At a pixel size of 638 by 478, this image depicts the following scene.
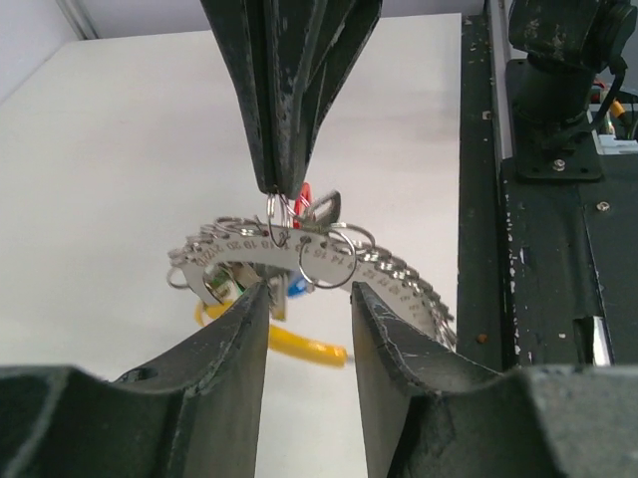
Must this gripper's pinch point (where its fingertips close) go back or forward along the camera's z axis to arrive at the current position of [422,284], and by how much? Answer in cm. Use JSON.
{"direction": "forward", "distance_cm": 2.2}

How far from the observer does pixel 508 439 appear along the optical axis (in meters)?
0.037

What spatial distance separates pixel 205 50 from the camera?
67.2cm

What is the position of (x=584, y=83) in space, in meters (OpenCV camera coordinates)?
(0.238, -0.140, 0.385)

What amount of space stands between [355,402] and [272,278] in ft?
0.536

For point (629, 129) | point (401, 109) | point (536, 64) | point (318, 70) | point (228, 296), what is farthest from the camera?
point (401, 109)

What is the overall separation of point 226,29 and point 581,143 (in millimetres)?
391

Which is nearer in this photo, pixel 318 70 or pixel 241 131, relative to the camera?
pixel 318 70

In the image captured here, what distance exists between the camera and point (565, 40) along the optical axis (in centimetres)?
34.0

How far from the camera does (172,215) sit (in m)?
0.449

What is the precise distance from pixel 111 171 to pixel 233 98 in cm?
18.3

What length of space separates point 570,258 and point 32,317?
0.471 m

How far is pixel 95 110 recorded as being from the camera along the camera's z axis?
24.12 inches

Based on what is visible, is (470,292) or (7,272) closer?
(470,292)

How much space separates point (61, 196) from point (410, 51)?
1.564 feet

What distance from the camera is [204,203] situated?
0.453m

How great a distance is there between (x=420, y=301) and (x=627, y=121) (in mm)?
390

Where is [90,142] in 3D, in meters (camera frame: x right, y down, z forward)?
(-0.302, -0.127, 0.562)

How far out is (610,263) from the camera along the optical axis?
0.327 metres

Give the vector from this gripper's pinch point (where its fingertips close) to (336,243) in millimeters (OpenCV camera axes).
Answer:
(10, -17, 14)

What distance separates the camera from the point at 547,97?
1.305 feet

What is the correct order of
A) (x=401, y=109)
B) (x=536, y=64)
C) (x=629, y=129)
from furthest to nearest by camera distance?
(x=401, y=109)
(x=629, y=129)
(x=536, y=64)

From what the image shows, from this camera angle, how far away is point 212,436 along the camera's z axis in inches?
2.58

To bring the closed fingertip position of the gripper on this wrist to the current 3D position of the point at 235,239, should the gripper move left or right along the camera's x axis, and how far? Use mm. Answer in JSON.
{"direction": "left", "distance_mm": 29}

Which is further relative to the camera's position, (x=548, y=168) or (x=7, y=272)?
(x=7, y=272)

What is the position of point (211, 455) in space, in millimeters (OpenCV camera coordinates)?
(-17, 34, 66)

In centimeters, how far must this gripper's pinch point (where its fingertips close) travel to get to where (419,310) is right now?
5.0
